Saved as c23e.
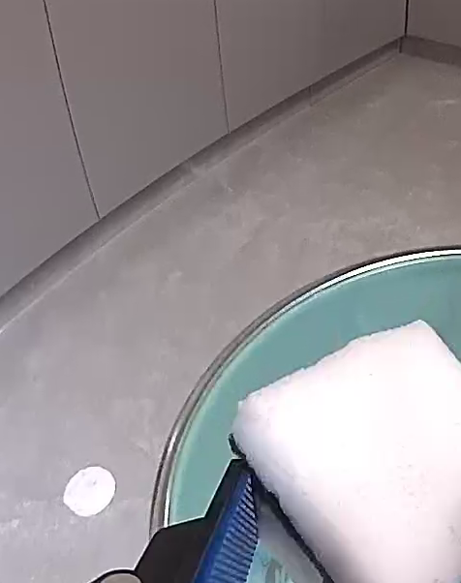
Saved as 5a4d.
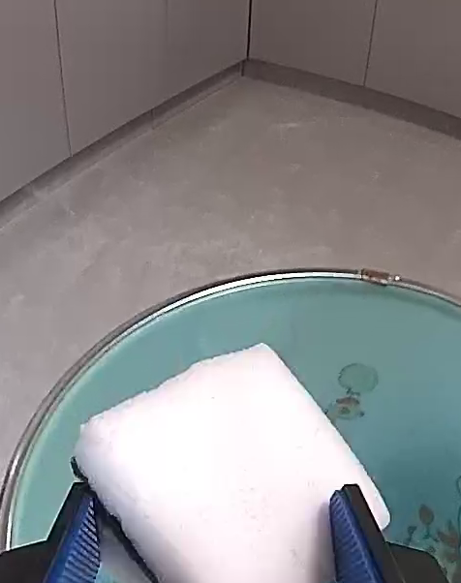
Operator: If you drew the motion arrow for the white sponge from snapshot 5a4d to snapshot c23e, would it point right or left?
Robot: right
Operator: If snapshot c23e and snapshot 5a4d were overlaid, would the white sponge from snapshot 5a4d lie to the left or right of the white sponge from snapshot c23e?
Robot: left
